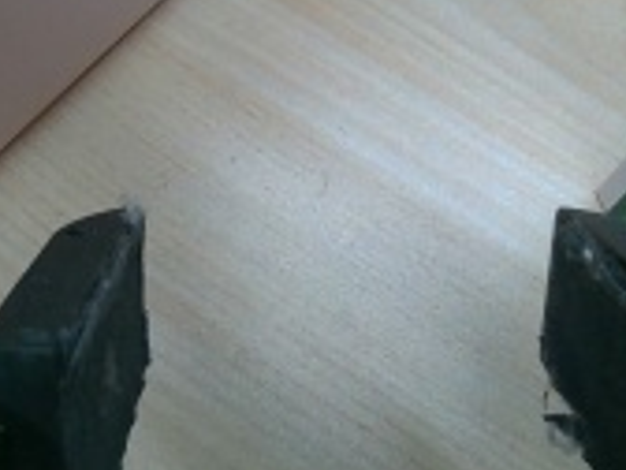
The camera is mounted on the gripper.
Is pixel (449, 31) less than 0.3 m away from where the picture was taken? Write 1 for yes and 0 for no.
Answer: 1
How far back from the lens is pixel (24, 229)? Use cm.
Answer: Roughly 13.6 cm.
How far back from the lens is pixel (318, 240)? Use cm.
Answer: Roughly 14.1 cm.
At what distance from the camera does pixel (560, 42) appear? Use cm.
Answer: Roughly 16.4 cm.
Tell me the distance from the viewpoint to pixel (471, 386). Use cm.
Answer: Roughly 13.3 cm.
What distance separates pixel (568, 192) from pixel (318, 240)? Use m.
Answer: Roughly 0.047 m.
